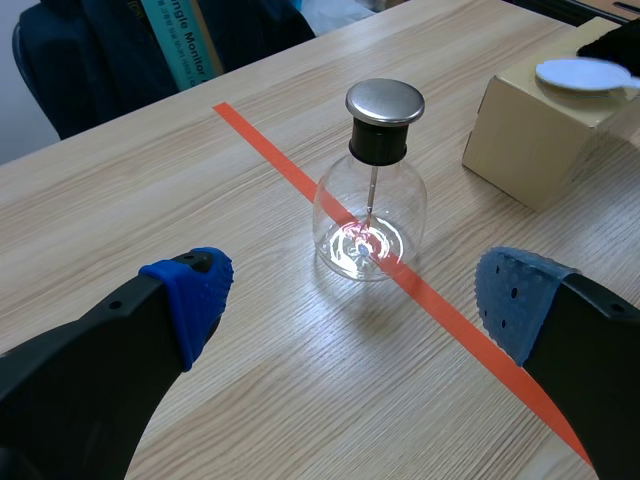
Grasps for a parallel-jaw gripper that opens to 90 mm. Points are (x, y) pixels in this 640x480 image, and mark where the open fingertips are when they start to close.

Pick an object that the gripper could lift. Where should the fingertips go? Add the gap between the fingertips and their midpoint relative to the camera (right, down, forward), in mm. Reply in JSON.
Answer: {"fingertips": [[317, 139], [445, 154]], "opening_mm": 85, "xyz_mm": [37, -68, 260]}

